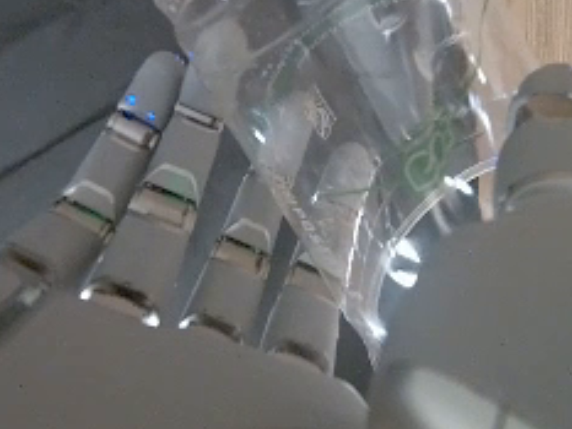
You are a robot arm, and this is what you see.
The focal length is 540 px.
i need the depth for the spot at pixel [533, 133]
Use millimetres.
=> 94 mm
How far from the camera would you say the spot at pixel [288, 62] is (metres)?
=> 0.103 m
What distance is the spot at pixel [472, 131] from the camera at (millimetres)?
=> 111 mm
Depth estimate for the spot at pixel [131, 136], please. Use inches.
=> 5.1 in
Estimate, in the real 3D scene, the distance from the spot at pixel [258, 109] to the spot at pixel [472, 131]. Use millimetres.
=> 43 mm
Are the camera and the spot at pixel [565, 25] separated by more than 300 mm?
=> yep
